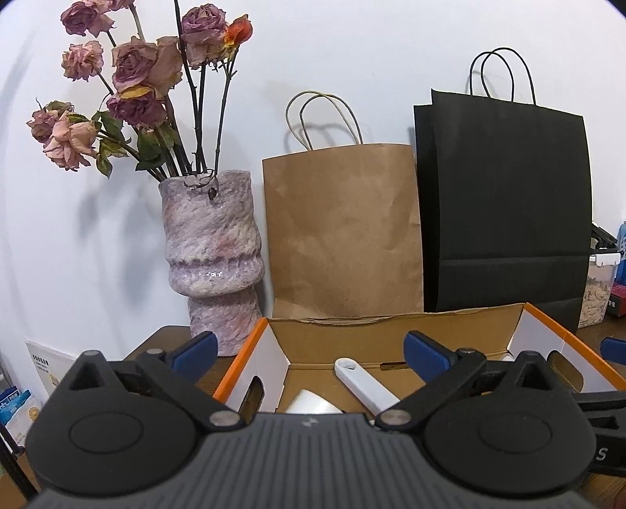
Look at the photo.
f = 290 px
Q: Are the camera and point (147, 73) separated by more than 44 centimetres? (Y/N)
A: N
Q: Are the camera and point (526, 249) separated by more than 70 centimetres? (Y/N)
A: N
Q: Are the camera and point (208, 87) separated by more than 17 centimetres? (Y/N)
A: Y
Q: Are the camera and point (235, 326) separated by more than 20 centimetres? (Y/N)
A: Y
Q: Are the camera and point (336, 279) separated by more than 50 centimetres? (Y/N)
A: N
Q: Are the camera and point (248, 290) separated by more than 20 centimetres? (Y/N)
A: Y
